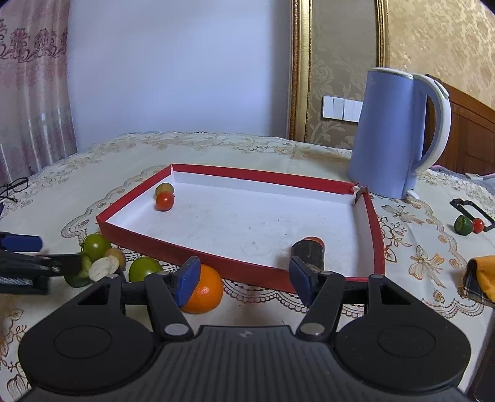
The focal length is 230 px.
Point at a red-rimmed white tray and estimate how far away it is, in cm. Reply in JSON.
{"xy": [238, 265], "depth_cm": 18.9}
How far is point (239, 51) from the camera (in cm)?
81.8
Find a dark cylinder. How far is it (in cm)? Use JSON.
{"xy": [307, 253], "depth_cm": 19.3}
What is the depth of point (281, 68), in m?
0.836
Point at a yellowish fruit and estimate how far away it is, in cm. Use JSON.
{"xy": [164, 187], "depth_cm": 32.4}
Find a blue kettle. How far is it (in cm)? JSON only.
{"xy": [393, 133], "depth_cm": 31.7}
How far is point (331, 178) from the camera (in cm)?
42.5
